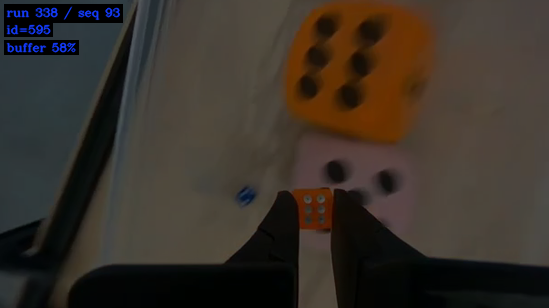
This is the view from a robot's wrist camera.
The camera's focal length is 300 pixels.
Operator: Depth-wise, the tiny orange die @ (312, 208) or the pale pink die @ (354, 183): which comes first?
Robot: The nearer one is the tiny orange die.
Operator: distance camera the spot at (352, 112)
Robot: That's 18.8 centimeters.
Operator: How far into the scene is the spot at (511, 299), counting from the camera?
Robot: It's roughly 3.6 centimeters from the lens.
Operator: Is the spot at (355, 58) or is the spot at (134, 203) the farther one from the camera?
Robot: The spot at (134, 203) is farther.
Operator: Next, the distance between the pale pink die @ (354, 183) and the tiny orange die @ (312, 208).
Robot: 10.8 centimeters
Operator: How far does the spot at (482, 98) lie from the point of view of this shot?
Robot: Around 26.5 centimeters.
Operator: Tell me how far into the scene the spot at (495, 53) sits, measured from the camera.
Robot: It's roughly 26.2 centimeters from the lens.
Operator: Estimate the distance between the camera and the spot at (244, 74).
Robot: Somewhere near 27.4 centimeters.
